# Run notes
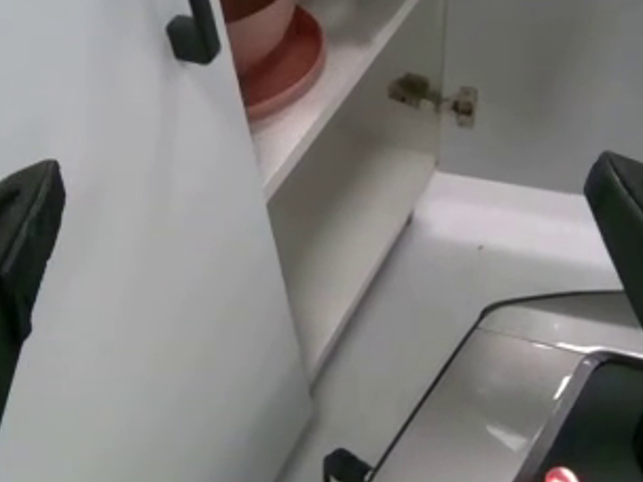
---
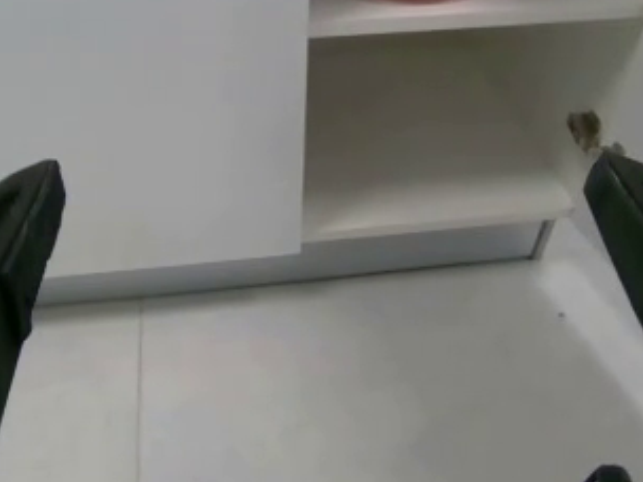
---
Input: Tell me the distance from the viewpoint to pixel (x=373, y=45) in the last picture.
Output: 1111 mm
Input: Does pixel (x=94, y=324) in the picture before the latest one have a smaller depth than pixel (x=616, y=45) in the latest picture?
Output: yes
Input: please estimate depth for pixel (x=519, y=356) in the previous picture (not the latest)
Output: 592 mm
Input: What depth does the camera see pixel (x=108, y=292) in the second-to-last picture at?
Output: 322 mm
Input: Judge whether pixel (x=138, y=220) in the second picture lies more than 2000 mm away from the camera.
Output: no
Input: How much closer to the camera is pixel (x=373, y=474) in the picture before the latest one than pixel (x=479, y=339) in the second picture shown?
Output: 343 mm
